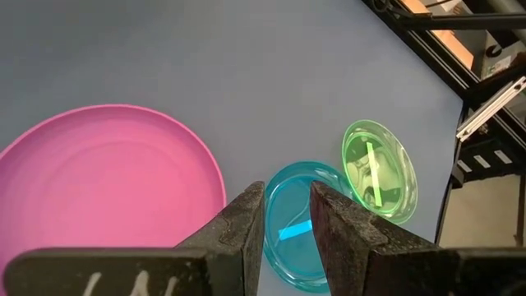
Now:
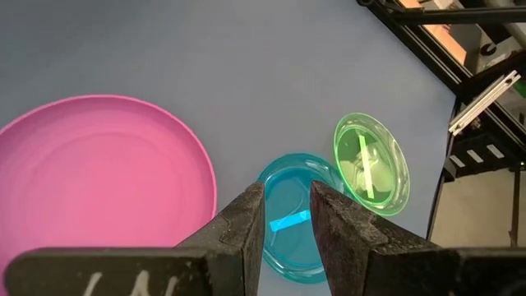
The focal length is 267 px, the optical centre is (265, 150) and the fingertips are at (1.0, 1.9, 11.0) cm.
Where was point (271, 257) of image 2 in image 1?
[281, 268]
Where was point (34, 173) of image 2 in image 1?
[47, 181]
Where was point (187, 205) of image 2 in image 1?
[197, 212]
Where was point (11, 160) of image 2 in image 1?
[25, 169]
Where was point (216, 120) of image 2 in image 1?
[224, 127]
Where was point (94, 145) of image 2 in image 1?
[105, 154]
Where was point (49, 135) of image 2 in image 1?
[61, 145]
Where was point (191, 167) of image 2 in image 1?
[200, 174]
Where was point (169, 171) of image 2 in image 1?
[178, 178]
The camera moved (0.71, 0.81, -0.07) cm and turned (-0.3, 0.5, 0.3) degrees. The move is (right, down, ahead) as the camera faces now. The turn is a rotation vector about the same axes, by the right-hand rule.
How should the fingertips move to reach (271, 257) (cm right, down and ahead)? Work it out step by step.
Match in image 1: (281, 268)
Lens distortion: small
Without the rotation = (281, 268) rotated by (0.3, -0.5, -0.3) degrees = (279, 266)
Shift in y = 266 − 257 = 9 px, too small to triangulate
Depth by eye ≈ 28.7 cm
Right of the camera = (x − centre x) × depth / focal length = (271 − 265) × 28.7 / 267 = 0.6 cm
Down from the camera = (y − centre y) × depth / focal length = (257 − 150) × 28.7 / 267 = 11.5 cm
Offset = (right, down, depth) − fingertips = (0.6, 11.5, 28.7) − (1.0, 1.9, 11.0) = (-0.4, 9.6, 17.7) cm
Is that point where the fingertips would close? no
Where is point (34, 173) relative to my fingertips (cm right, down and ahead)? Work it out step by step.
Match in image 1: (47, 181)
Lens distortion: small
Without the rotation = (47, 181) rotated by (0.3, -0.5, -0.3) degrees = (43, 181)
Shift in x = 43 − 34 = 9 px, too small to triangulate
Depth by eye ≈ 22.4 cm
Right of the camera ≈ -19.7 cm
Down from the camera ≈ 1.9 cm
Offset = (right, down, depth) − fingertips = (-19.7, 1.9, 22.4) − (1.0, 1.9, 11.0) = (-20.7, 0.0, 11.4) cm
Is that point where the fingertips would close? no
